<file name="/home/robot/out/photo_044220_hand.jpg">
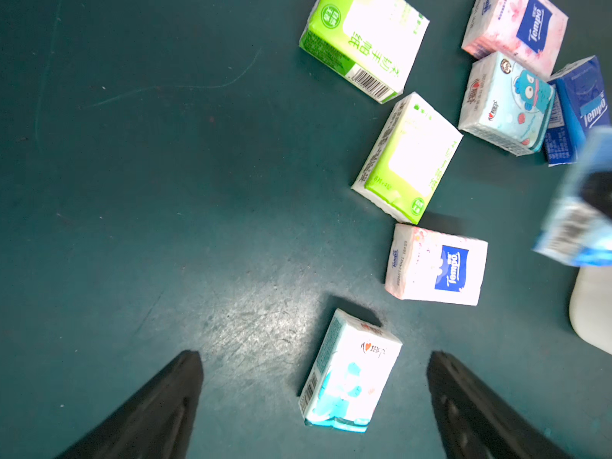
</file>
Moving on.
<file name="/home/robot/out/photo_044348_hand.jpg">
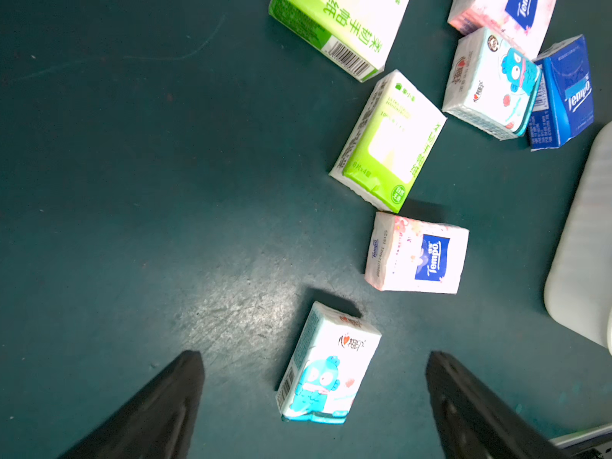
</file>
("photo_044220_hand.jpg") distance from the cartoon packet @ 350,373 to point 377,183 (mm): 127
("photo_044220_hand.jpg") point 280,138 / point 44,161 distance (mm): 136
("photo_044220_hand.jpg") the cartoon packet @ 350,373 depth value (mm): 183
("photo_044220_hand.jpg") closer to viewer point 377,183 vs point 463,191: point 377,183
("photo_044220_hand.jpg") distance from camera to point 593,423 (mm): 296
